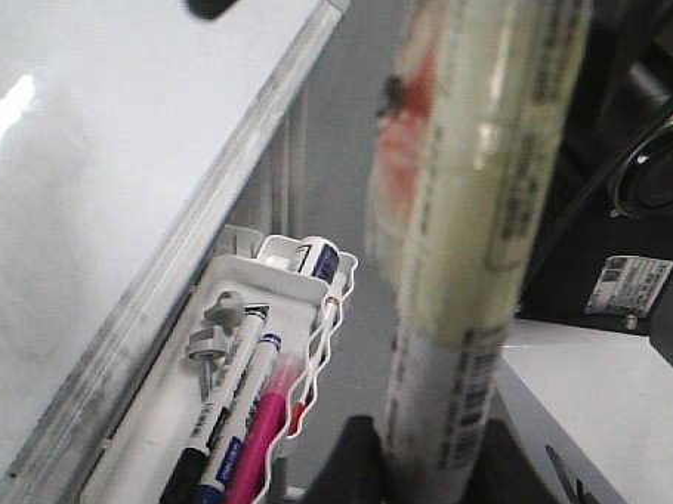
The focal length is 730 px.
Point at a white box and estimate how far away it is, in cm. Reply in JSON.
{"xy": [664, 485], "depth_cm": 42.9}
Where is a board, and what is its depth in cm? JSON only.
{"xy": [85, 161], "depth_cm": 28.8}
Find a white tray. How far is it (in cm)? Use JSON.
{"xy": [145, 485], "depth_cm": 40.1}
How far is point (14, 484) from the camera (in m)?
0.225
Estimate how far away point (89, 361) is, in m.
0.261
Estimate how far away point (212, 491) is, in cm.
39.8
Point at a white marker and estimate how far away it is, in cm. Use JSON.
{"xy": [472, 192], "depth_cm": 7.2}
